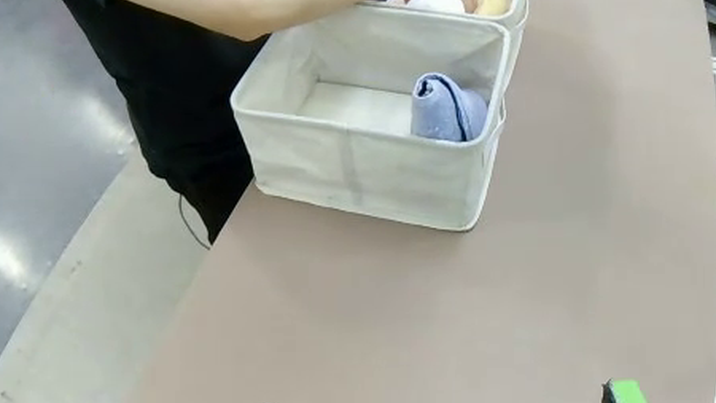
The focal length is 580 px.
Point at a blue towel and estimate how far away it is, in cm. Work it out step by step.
Location: (451, 113)
Edges: (446, 139), (453, 80)
Size in the image = √((453 − 446)² + (139 − 80)²) = 59 px
True size ≈ 5.9 cm
Distance = focal length × true size ÷ size in the image = 580 × 5.9 ÷ 59 = 58.0 cm
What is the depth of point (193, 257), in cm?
170.4
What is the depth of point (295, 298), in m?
0.626
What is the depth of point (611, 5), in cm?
90.4
